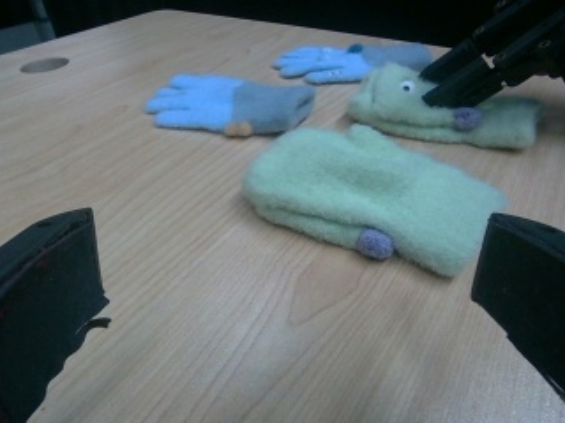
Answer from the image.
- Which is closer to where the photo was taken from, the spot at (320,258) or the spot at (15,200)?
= spot at (320,258)
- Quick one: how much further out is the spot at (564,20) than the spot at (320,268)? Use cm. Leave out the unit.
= 3.7
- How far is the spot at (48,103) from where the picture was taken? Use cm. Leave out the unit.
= 31.2
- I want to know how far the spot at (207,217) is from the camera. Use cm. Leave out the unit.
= 19.6
